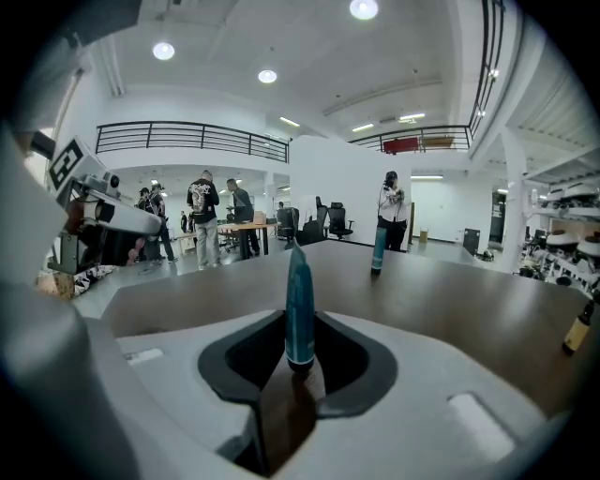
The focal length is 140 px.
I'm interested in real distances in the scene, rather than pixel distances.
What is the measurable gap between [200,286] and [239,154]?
15.270 ft

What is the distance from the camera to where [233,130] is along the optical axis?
3.398 m

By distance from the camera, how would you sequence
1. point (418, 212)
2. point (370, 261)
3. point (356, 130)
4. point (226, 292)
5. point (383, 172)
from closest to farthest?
point (226, 292) < point (370, 261) < point (383, 172) < point (418, 212) < point (356, 130)

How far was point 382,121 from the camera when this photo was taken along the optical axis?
16.566 feet

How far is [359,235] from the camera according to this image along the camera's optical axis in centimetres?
351.3

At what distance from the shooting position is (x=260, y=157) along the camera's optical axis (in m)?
4.065

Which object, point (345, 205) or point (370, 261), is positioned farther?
point (345, 205)

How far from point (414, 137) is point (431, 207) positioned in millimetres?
2421

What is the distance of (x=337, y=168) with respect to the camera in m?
3.548

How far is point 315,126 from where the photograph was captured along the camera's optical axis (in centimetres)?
560.2

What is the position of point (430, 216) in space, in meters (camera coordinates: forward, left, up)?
(3.906, -4.480, 0.966)

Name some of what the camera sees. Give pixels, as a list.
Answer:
- upright teal bottle (299, 308)

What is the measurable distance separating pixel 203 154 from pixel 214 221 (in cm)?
251.5

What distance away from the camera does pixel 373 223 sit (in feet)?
10.546

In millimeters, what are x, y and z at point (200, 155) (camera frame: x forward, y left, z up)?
(2919, 2703, 2349)

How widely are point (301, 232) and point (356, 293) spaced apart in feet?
6.296

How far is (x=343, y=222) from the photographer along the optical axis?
12.010 feet

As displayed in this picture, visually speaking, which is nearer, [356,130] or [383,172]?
[383,172]
